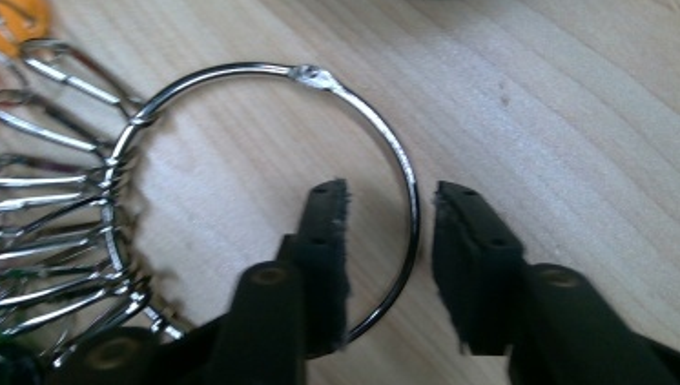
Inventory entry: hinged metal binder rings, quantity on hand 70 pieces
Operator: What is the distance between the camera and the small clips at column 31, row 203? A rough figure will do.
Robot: 117 millimeters or so.
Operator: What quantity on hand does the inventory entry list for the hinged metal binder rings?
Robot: The entry lists 70 pieces on hand.
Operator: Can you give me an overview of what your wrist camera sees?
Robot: A shiny metal ring lies on a pale wood-grain surface, with many metal clips or loops strung along its left side. Two dark gripper fingers reach in from the bottom, one on each side of the ring's right edge. Part of an orange object shows in the top left corner.
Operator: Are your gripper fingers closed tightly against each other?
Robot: No, there is an open gap between the two fingers.
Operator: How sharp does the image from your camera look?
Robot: Slightly soft and grainy.
